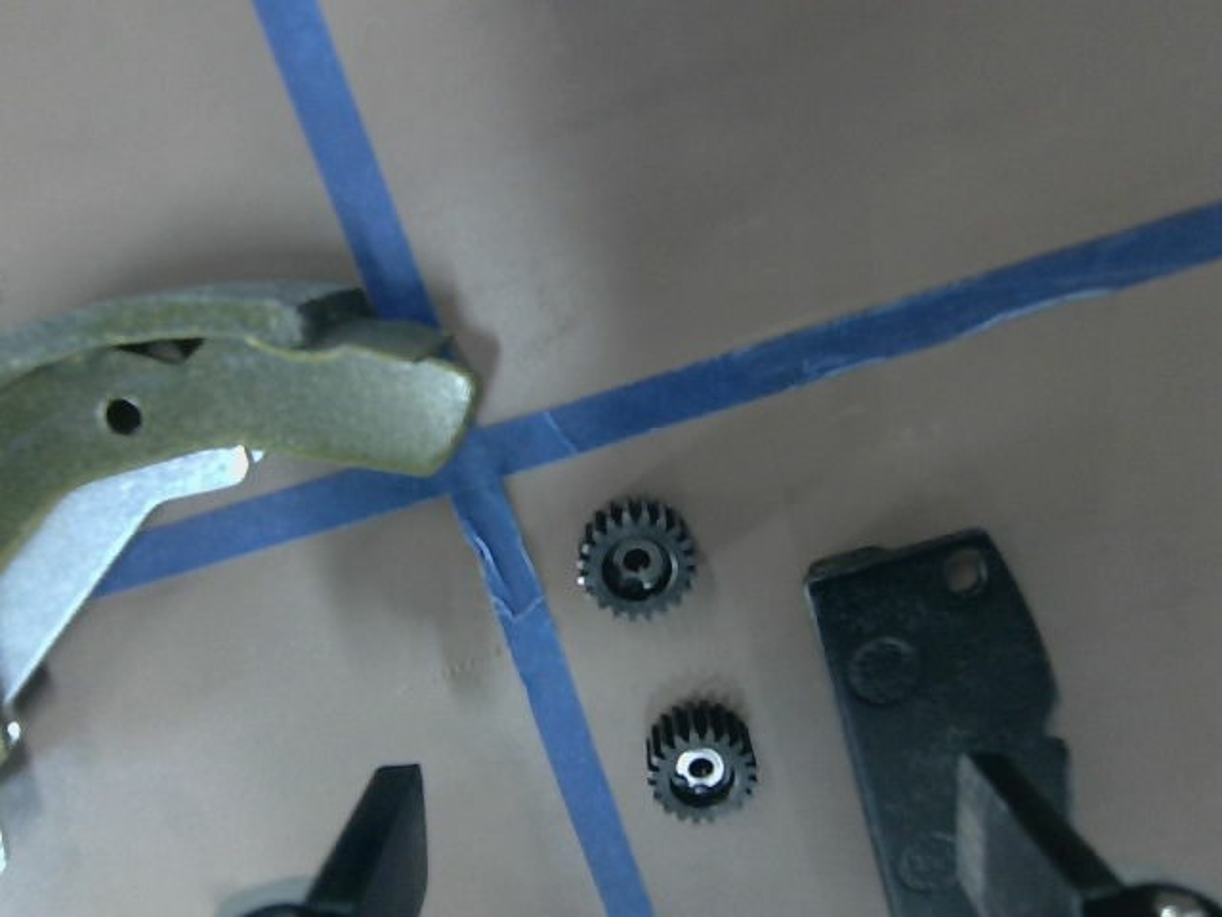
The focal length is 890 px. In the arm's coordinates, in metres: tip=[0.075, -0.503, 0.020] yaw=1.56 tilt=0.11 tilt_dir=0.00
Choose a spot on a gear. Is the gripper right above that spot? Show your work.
Gear: at (697, 759)
Spot straight below the gripper: (679, 735)
Offset right in the picture ≈ 0.004 m
Offset up in the picture ≈ -0.006 m
Picture right, in the arm's axes = (cos(yaw), sin(yaw)) = (cos(1.56), sin(1.56)) = (0.011, 1.000)
Picture up, in the arm's axes = (-sin(yaw), cos(yaw)) = (-1.000, 0.011)
Move = offset right × picture right + offset up × picture up = 0.004 × (0.011, 1.000) + (-0.006) × (-1.000, 0.011) = (0.006, 0.004) m
New position = tip + move = (0.075, -0.503) + (0.006, 0.004) = (0.081, -0.499) m
Distance to move = √(0.006² + 0.004²) = 0.007 m
Lined up (within 0.02 m)? 0.007 < 0.02, so yes
